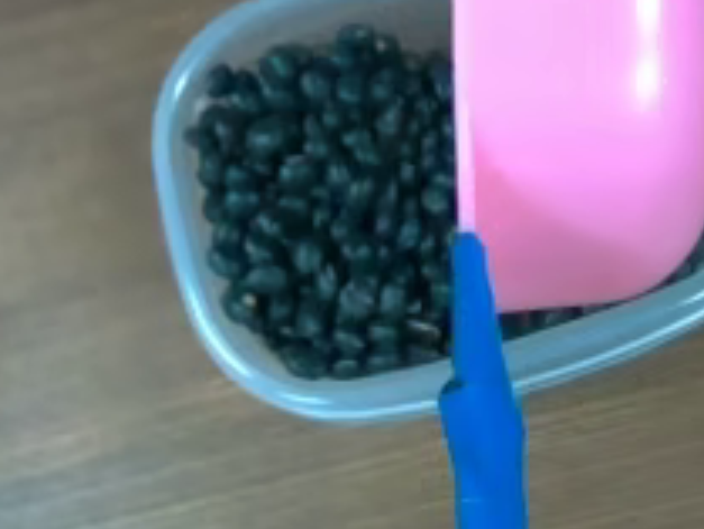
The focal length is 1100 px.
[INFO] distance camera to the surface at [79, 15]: 38.9 cm.
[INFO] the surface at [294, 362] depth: 27.9 cm.
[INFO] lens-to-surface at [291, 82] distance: 29.8 cm.
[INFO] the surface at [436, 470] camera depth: 33.5 cm.
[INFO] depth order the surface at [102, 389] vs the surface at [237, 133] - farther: The surface at [102, 389].
